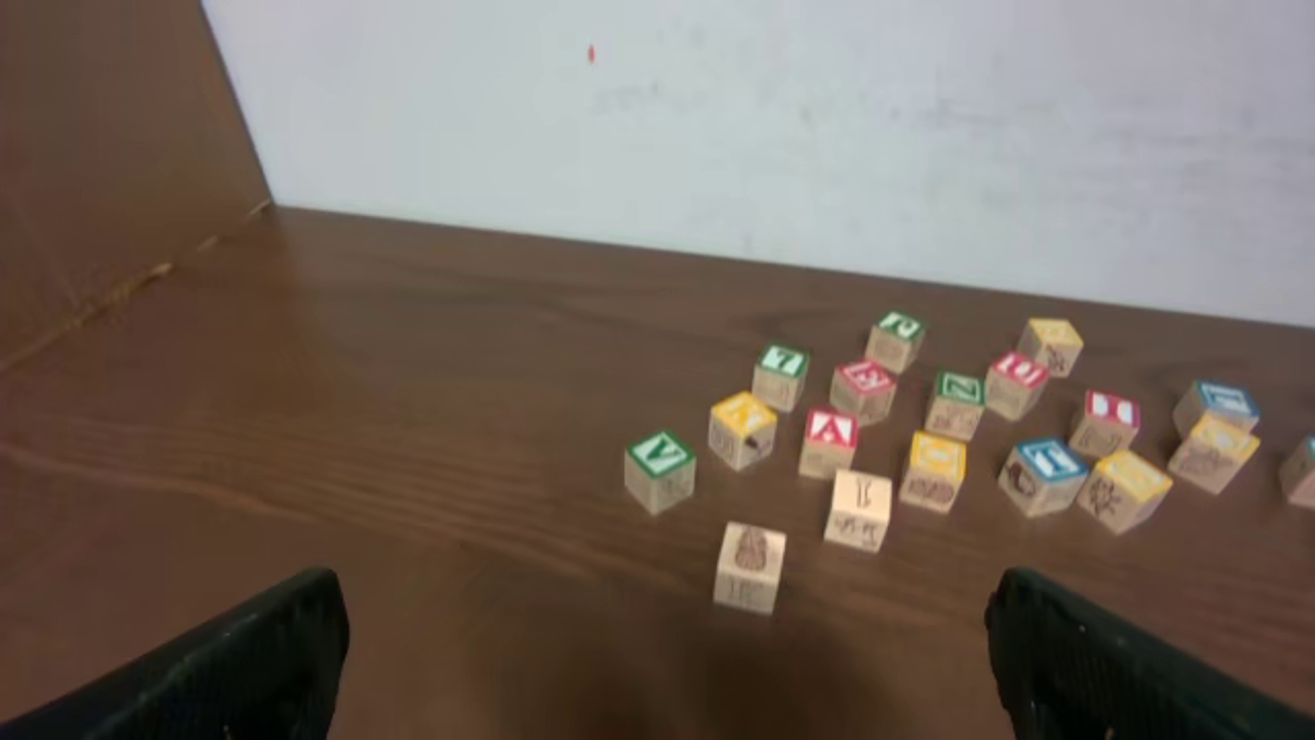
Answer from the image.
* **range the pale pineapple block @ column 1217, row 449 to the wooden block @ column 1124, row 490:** 7.9 centimeters
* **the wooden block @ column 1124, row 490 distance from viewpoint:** 36.5 centimeters
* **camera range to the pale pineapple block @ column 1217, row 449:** 39.0 centimeters
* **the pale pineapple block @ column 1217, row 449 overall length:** 4.0 centimeters
